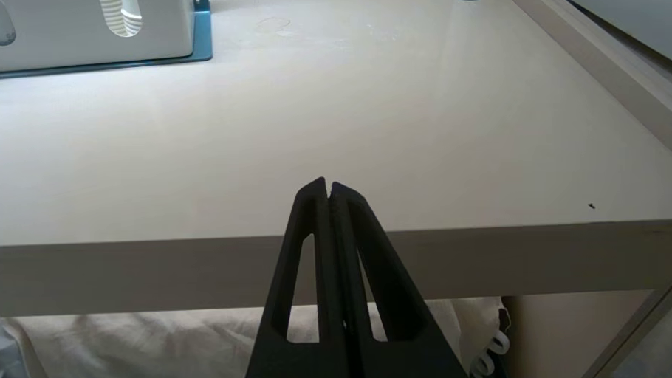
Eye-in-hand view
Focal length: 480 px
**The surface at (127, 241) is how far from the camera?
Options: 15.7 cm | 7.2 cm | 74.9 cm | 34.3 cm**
34.3 cm

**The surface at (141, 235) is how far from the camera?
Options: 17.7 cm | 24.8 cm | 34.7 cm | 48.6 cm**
34.7 cm

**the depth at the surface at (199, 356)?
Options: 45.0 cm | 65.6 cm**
65.6 cm

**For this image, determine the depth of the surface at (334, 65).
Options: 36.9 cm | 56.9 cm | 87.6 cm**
56.9 cm

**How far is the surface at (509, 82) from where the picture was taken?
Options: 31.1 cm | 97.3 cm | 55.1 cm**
55.1 cm

